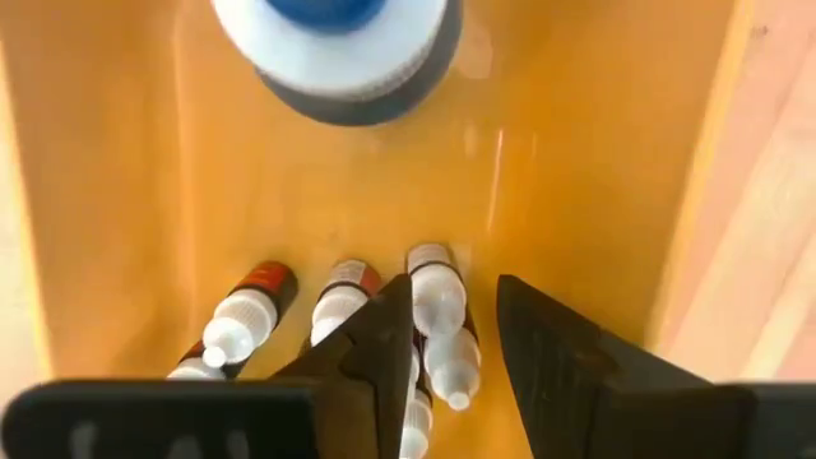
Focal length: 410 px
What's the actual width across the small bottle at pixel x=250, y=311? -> About 1.7 cm.
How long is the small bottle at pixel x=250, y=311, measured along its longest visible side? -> Looks like 4.1 cm.
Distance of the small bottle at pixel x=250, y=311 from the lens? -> Approximately 12.2 cm.
